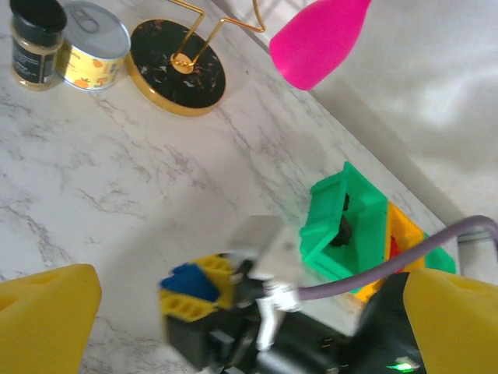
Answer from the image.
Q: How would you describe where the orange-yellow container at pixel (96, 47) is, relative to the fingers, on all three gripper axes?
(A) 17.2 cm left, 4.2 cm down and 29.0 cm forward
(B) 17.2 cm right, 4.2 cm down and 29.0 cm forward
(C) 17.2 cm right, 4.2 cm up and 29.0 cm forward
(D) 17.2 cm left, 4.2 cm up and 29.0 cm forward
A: (D)
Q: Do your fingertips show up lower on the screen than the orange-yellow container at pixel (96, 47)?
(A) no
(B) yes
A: (B)
